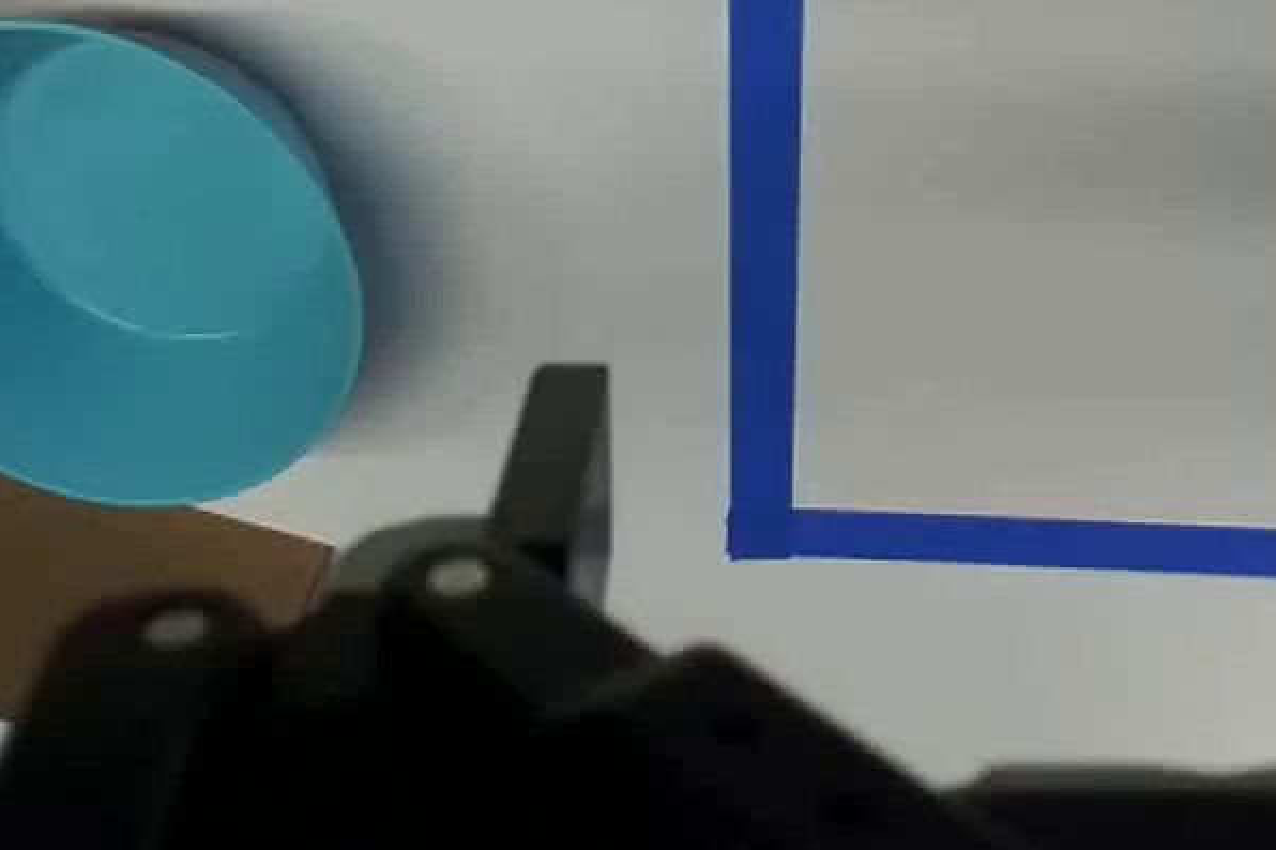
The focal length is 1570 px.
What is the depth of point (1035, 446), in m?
0.572
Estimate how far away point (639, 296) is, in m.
0.554
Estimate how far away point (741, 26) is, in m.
0.502
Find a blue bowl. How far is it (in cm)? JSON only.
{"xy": [84, 264], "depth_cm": 56.3}
